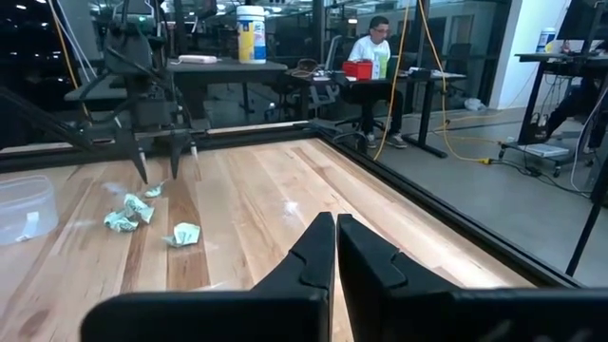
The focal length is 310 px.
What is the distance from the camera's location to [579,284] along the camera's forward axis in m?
0.30

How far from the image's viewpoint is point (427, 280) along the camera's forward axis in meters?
0.06

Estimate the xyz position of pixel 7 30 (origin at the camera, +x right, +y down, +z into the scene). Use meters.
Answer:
(-2.687, -1.255, 2.718)

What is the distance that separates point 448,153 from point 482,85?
1955 mm

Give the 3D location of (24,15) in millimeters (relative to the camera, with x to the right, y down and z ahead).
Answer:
(-2522, -1383, 2701)

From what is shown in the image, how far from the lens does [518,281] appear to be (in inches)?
12.87

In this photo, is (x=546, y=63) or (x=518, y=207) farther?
(x=546, y=63)

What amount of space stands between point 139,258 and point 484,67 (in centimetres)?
496.9

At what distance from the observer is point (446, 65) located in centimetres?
408.9

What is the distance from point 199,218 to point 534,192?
266.1cm

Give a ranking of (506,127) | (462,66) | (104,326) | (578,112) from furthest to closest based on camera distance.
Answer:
(462,66) > (506,127) > (578,112) > (104,326)

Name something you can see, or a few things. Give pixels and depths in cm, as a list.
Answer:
- person (373, 43): 267.6 cm

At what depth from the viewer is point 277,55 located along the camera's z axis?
3213 millimetres

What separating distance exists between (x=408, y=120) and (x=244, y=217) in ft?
11.73

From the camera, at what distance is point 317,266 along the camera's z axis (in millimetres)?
67

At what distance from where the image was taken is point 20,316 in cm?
28.3

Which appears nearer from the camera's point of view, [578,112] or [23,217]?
[23,217]

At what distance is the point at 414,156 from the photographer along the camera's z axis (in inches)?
120.50
